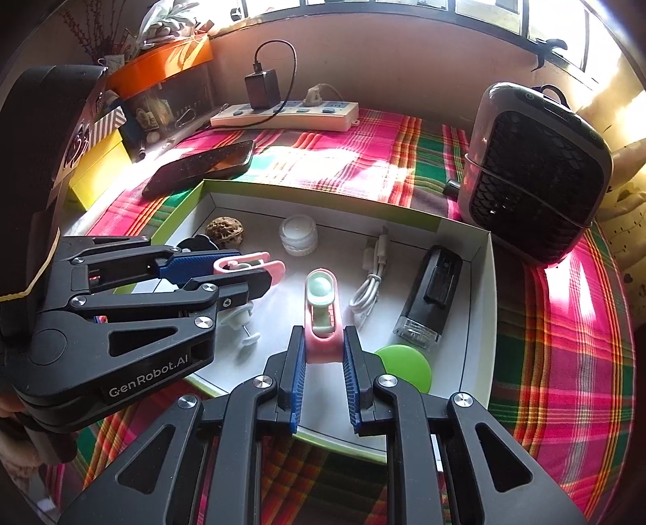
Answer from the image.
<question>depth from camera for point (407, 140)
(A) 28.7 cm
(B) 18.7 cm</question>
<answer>A</answer>
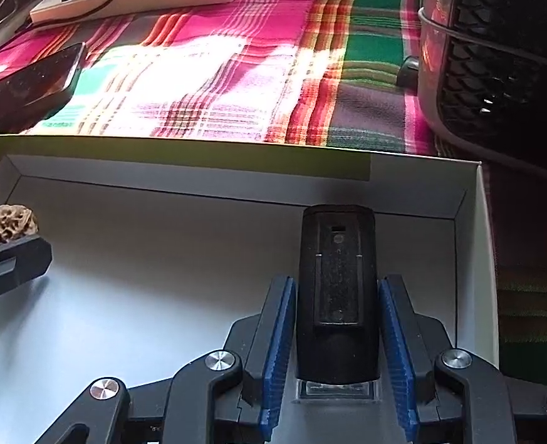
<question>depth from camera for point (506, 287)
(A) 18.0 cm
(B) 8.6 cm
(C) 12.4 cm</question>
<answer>C</answer>
